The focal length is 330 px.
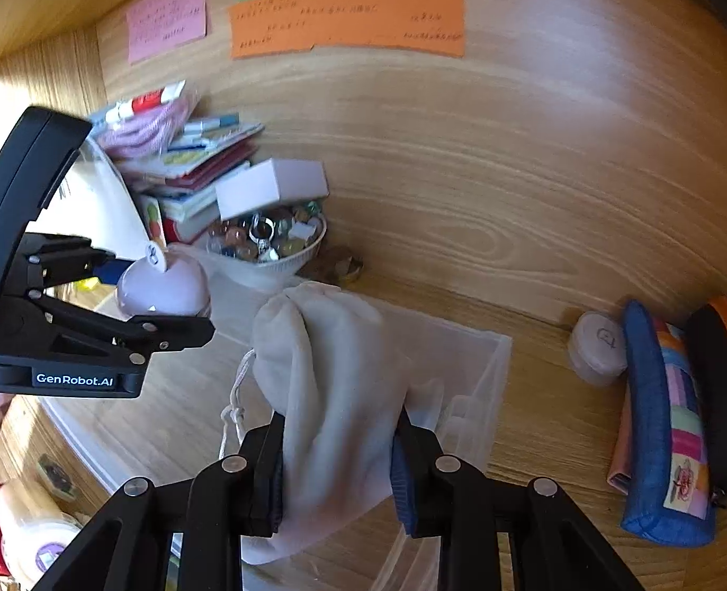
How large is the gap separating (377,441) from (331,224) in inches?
9.82

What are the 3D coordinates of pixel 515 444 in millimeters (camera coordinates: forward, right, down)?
(189, 106, 99)

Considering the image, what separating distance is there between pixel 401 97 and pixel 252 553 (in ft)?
0.935

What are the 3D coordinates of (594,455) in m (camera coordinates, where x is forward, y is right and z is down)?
(0.175, 0.176, 0.112)

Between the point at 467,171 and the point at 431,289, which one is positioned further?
the point at 431,289

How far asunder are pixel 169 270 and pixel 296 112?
0.618 ft

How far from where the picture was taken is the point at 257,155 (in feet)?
0.953

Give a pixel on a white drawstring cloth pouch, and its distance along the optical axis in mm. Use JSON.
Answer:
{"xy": [332, 372], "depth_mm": 102}

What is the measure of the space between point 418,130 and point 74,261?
0.255 m

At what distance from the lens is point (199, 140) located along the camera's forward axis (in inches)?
9.04

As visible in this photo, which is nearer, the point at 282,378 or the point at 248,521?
the point at 248,521

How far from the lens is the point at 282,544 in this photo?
3.19 inches

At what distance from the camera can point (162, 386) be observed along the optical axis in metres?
0.210

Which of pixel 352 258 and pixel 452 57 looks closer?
pixel 452 57

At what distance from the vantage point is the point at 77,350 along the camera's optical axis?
0.292 feet

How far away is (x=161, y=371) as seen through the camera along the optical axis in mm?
221

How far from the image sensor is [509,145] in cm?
20.7

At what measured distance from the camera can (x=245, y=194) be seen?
0.240m
